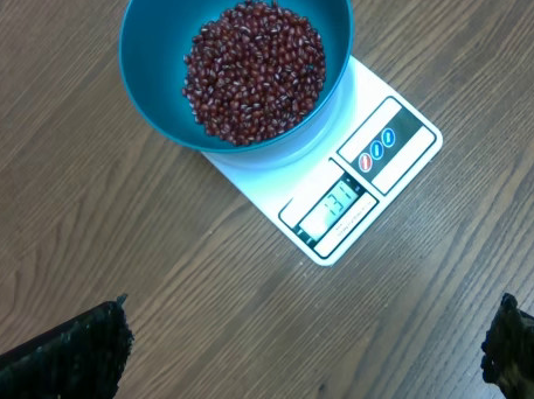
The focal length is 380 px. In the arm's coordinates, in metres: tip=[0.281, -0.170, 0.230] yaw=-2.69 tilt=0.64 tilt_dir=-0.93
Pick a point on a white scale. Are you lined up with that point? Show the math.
White scale: at (321, 181)
Spot straight below the gripper: (350, 275)
Gap right in the image ≈ -0.023 m
Gap up in the image ≈ 0.079 m
Image right, in the arm's axes = (cos(yaw), sin(yaw)) = (cos(-2.69), sin(-2.69)) = (-0.900, -0.436)
Image up, in the arm's axes = (-sin(yaw), cos(yaw)) = (0.436, -0.900)
Move = gap right × image right + gap up × image up = -0.023 × (-0.900, -0.436) + 0.079 × (0.436, -0.900) = (0.055, -0.061) m
Target = tip + move = (0.281, -0.170) + (0.055, -0.061) = (0.336, -0.231) m
Distance to move = √(0.055² + (-0.061)²) = 0.082 m
Lined up (within 0.02 m)? 0.082 ≥ 0.02, so no
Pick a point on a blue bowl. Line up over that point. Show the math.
Blue bowl: at (174, 4)
Spot straight below the gripper: (350, 275)
Gap right in the image ≈ -0.135 m
Gap up in the image ≈ 0.214 m
Image right, in the arm's axes = (cos(yaw), sin(yaw)) = (cos(-2.69), sin(-2.69)) = (-0.900, -0.436)
Image up, in the arm's axes = (-sin(yaw), cos(yaw)) = (0.436, -0.900)
Move = gap right × image right + gap up × image up = -0.135 × (-0.900, -0.436) + 0.214 × (0.436, -0.900) = (0.215, -0.134) m
Target = tip + move = (0.281, -0.170) + (0.215, -0.134) = (0.496, -0.304) m
Distance to move = √(0.215² + (-0.134)²) = 0.253 m
Lined up before moving (within 0.02 m)? 0.253 ≥ 0.02, so no
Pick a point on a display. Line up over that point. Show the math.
Display: at (340, 198)
Spot straight below the gripper: (350, 275)
Gap right in the image ≈ -0.007 m
Gap up in the image ≈ 0.065 m
Image right, in the arm's axes = (cos(yaw), sin(yaw)) = (cos(-2.69), sin(-2.69)) = (-0.900, -0.436)
Image up, in the arm's axes = (-sin(yaw), cos(yaw)) = (0.436, -0.900)
Move = gap right × image right + gap up × image up = -0.007 × (-0.900, -0.436) + 0.065 × (0.436, -0.900) = (0.035, -0.055) m
Target = tip + move = (0.281, -0.170) + (0.035, -0.055) = (0.316, -0.225) m
Distance to move = √(0.035² + (-0.055)²) = 0.065 m
Lined up before moving (within 0.02 m)? 0.065 ≥ 0.02, so no
